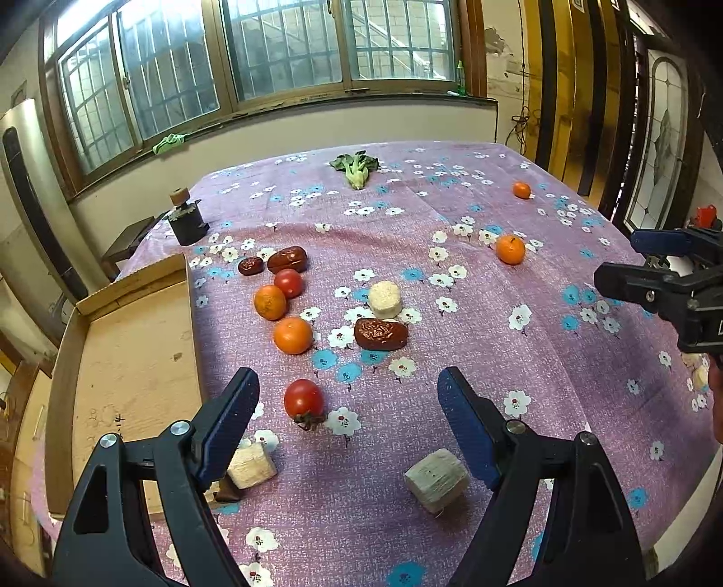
To retreat from the shallow cardboard tray at (126, 365), should a gripper at the image's centre head left or right in the picture?
right
After a vertical flip (top swapped with bottom), which half of the image would the part of the shallow cardboard tray at (126, 365) be in, left or right?
left
